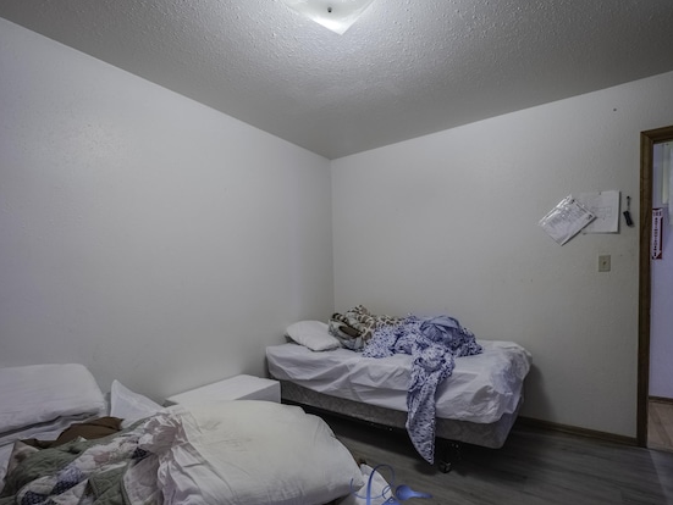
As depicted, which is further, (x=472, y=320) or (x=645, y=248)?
(x=472, y=320)

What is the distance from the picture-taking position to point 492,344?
2.33 metres

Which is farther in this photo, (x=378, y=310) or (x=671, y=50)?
(x=378, y=310)

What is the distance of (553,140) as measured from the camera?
2.31m

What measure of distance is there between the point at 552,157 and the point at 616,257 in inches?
32.8

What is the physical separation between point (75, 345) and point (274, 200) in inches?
67.1

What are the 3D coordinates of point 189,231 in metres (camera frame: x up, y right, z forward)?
(0.14, -1.00, 2.30)

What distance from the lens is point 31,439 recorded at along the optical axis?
123 centimetres

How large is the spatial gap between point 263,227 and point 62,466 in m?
2.02

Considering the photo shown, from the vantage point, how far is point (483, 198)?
2591 mm

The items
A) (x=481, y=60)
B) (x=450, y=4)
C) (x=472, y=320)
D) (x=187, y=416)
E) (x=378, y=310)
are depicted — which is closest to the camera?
(x=187, y=416)

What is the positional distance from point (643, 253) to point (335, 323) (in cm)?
221

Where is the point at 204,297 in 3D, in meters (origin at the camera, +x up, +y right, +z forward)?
(-0.33, -0.93, 2.35)

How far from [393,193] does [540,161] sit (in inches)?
48.3

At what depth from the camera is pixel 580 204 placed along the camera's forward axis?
220 centimetres

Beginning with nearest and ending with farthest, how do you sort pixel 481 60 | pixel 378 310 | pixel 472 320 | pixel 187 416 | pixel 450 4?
1. pixel 187 416
2. pixel 450 4
3. pixel 481 60
4. pixel 472 320
5. pixel 378 310

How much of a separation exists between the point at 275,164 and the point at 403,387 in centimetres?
214

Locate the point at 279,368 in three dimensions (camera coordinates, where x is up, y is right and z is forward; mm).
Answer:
(-944, -450, 2578)

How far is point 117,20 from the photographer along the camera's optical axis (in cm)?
166

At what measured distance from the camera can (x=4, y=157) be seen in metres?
1.62

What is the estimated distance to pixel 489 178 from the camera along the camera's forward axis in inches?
101

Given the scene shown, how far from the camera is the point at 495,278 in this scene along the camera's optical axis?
2514 millimetres
